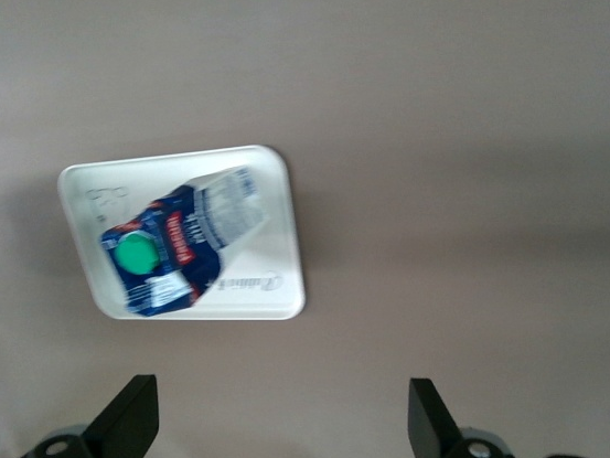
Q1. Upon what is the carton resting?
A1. The carton is resting on a white tray.

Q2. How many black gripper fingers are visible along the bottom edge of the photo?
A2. Two

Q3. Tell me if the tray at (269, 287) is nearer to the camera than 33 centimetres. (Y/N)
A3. N

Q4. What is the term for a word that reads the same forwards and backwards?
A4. A palindrome

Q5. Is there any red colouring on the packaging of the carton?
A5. Yes, the packaging bears some red colouring.

